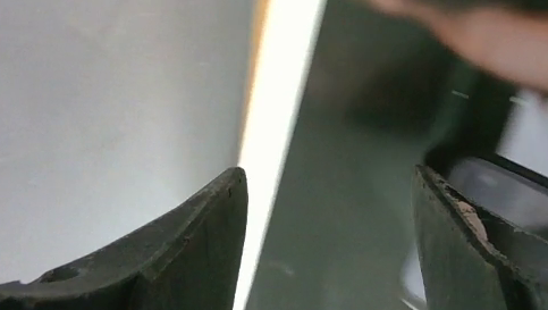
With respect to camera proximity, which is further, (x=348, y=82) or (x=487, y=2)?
(x=348, y=82)

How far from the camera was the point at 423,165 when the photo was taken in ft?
0.47

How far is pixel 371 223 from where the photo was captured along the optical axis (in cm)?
17.1

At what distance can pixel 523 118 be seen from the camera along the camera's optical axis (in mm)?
120

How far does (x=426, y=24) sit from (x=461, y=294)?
2.81 inches

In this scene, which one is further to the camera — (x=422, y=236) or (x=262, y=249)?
(x=262, y=249)

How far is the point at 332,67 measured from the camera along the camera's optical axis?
0.16 meters

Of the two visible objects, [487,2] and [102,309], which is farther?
[487,2]

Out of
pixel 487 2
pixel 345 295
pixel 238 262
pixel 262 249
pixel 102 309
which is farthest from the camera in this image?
pixel 262 249

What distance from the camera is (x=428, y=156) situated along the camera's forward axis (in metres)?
0.14

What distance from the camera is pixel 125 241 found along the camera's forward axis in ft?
0.32

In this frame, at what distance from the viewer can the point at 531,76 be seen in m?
0.12

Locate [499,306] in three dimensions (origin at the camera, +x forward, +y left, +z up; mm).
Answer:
(72, -34, -23)

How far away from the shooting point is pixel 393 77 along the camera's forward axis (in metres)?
0.14

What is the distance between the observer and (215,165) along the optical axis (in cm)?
22.5

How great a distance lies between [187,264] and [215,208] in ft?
0.07

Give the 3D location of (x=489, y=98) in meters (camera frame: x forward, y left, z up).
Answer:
(0.124, -0.058, 0.015)

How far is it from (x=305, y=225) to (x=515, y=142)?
0.09 meters

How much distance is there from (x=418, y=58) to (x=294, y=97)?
0.05m

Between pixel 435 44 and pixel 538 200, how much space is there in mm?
51

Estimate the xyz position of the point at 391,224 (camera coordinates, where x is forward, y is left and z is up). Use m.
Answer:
(0.165, -0.040, -0.023)

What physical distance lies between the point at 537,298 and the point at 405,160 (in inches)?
3.72

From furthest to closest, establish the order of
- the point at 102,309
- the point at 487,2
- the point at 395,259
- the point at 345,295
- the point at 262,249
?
1. the point at 262,249
2. the point at 345,295
3. the point at 395,259
4. the point at 487,2
5. the point at 102,309
